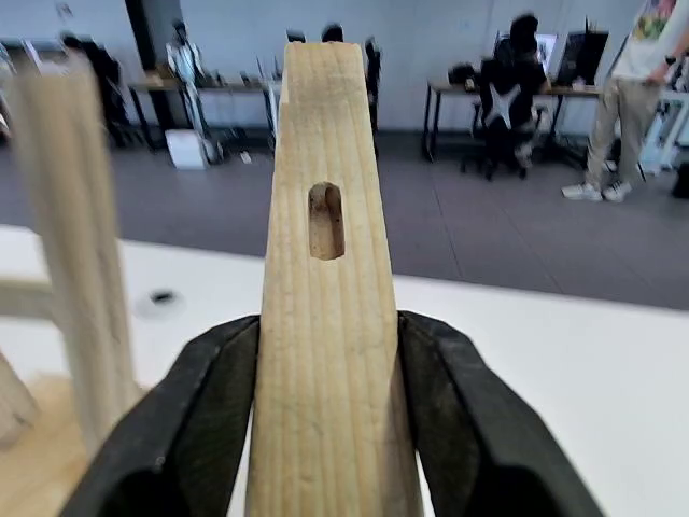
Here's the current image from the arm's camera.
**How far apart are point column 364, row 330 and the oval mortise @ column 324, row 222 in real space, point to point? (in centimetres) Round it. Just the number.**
4

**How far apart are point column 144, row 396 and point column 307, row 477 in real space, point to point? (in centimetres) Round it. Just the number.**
4

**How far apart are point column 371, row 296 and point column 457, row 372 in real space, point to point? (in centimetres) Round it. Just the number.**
4

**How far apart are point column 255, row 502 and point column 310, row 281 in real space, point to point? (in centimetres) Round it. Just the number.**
6

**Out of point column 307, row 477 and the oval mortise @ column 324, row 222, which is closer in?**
point column 307, row 477

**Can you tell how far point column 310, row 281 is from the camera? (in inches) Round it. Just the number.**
4

